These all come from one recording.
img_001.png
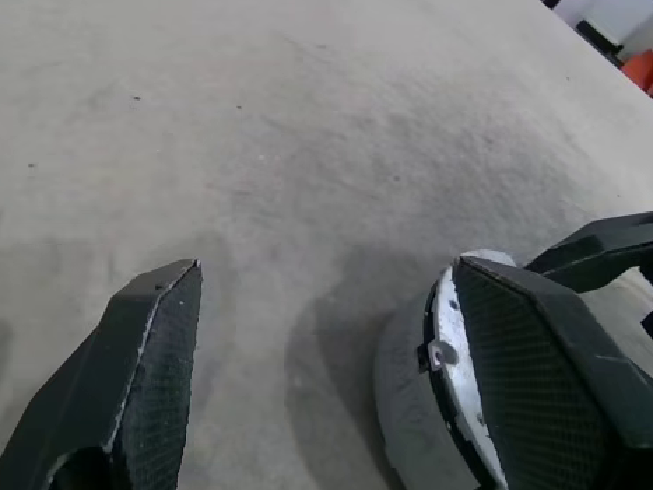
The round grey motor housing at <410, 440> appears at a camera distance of 14.1 centimeters.
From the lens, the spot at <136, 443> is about 6.6 centimeters away.
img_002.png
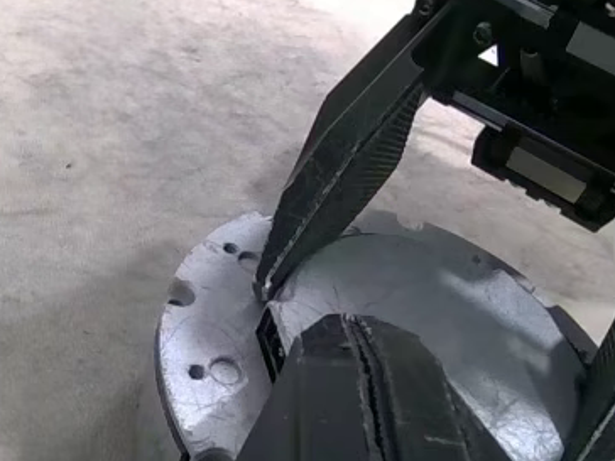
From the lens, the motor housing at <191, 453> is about 8.9 centimeters away.
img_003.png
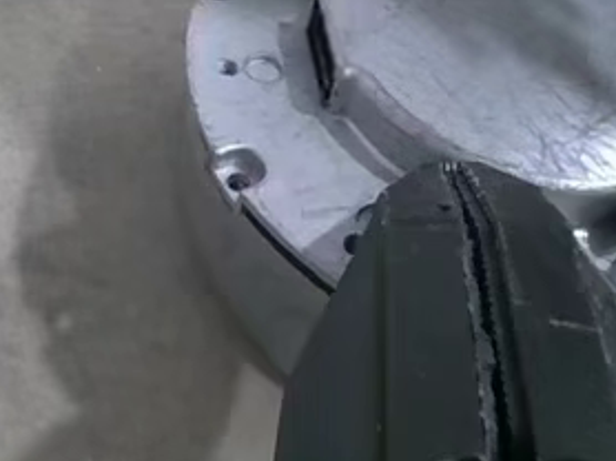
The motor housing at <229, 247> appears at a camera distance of 11.2 centimeters.
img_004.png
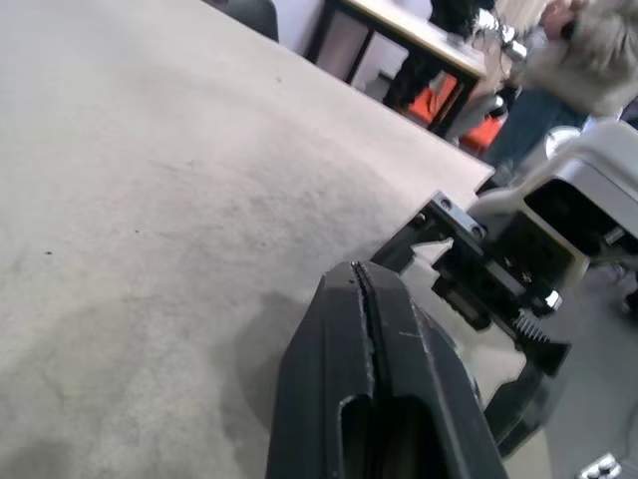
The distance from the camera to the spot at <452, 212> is 17.8 centimeters.
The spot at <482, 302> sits 18.7 centimeters from the camera.
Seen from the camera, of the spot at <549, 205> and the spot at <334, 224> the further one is the spot at <334, 224>.
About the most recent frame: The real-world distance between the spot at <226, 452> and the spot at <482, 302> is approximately 13.0 centimeters.
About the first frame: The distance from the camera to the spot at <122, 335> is 7.3 centimeters.
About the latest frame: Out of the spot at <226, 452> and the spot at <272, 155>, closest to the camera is the spot at <226, 452>.
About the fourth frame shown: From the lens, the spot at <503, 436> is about 14.1 centimeters away.
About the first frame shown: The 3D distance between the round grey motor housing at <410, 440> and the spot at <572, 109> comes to 35.4 centimeters.
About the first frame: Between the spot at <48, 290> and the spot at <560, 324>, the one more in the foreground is the spot at <560, 324>.
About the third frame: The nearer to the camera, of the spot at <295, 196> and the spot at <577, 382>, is the spot at <577, 382>.
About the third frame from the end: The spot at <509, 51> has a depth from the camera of 14.2 centimeters.
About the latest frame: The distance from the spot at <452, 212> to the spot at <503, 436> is 9.2 centimeters.
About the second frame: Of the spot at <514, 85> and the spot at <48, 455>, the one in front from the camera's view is the spot at <48, 455>.
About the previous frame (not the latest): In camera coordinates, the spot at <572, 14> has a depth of 12.4 centimeters.
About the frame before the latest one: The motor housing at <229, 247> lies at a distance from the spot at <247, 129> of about 1.5 centimeters.
